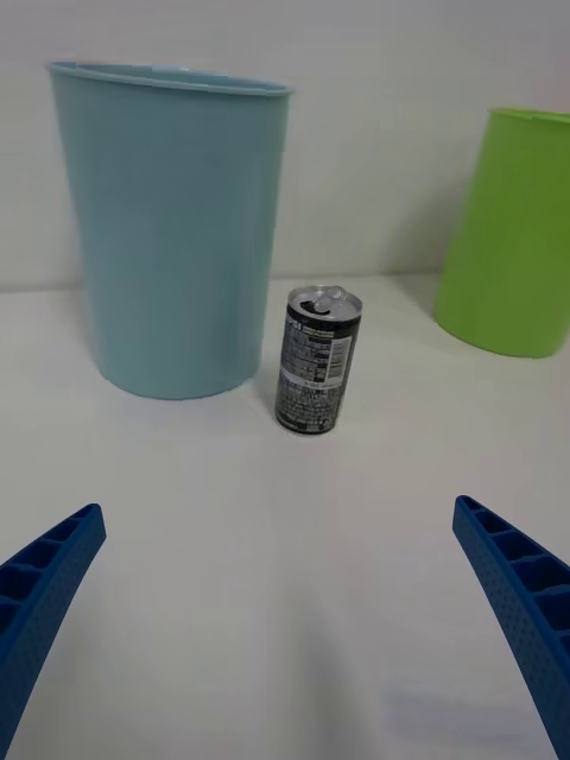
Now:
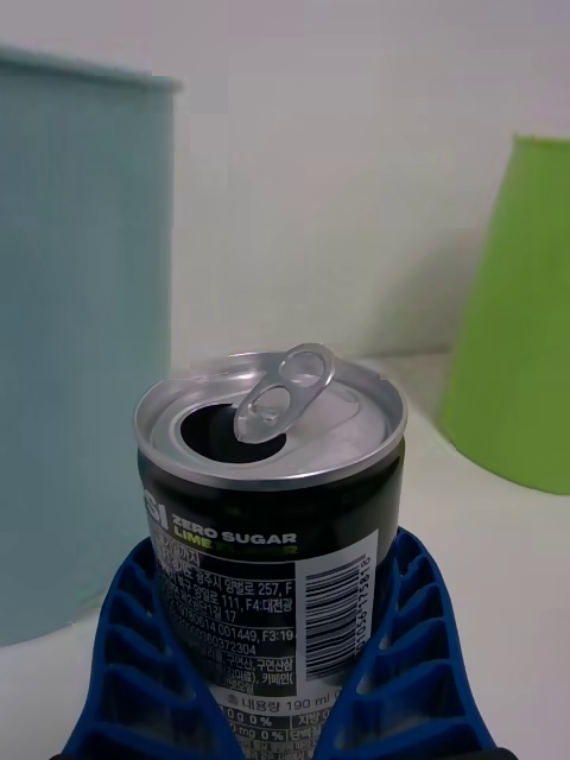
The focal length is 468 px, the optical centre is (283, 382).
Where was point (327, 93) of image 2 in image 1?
[364, 72]
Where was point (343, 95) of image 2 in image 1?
[375, 74]
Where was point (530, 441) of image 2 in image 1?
[491, 319]
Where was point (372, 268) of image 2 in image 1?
[390, 204]
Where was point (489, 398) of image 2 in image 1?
[466, 291]
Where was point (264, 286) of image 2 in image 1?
[311, 215]
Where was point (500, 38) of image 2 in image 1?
[492, 29]
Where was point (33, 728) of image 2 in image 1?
[212, 424]
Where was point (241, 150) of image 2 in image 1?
[302, 114]
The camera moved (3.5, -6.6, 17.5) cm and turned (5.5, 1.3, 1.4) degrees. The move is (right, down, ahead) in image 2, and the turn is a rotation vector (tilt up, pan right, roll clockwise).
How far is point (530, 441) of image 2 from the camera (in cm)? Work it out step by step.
Match in image 1: (491, 319)
Lens distortion: small
With the camera's turn undone = (491, 319) rotated by (-5.5, -1.3, -1.4) degrees = (476, 360)
Shift in y = 360 - 441 = -81 px
Pixels from centre = 360 - 382 = -22 px
Depth = (focal length · move down - pixels from centre · move ahead) / shift = (468 · (-6.6) - (-22) · 17.5) / (-81) = (-3088.8 - (-385)) / (-81) = -2703.8 / (-81) = 33.4 cm
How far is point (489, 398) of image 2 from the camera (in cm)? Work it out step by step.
Match in image 1: (466, 291)
Lens distortion: small
With the camera's turn undone = (466, 291) rotated by (-5.5, -1.3, -1.4) degrees = (450, 333)
Shift in y = 333 - 398 = -65 px
Pixels from centre = 333 - 382 = -49 px
Depth = (focal length · move down - pixels from centre · move ahead) / shift = (468 · (-6.6) - (-49) · 17.5) / (-65) = (-3088.8 - (-857.5)) / (-65) = -2231.3 / (-65) = 34.3 cm
